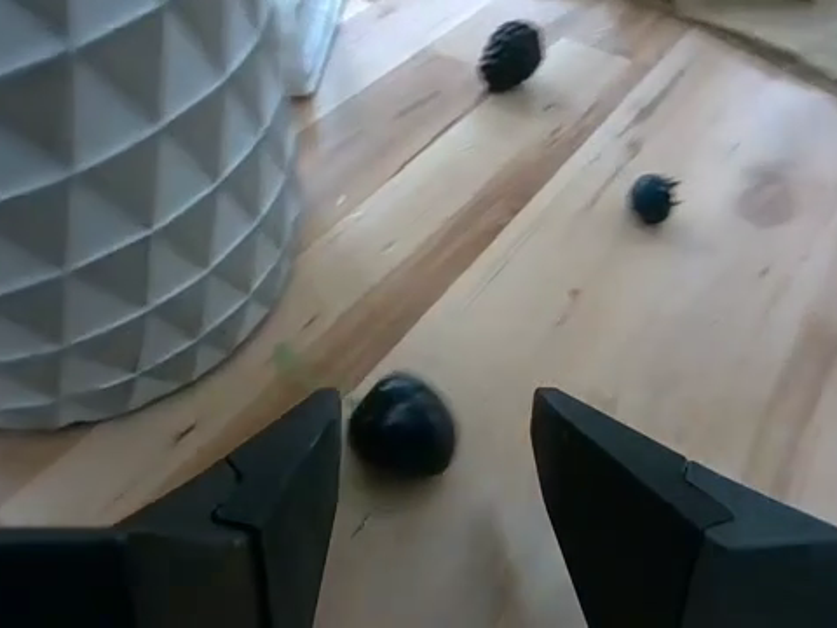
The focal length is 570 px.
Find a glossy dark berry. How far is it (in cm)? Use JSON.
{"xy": [401, 436], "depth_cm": 12.2}
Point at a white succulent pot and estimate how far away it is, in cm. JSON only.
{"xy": [68, 208], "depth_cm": 9.3}
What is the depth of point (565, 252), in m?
0.18
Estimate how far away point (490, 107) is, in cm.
22.6
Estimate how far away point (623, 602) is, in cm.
7.5
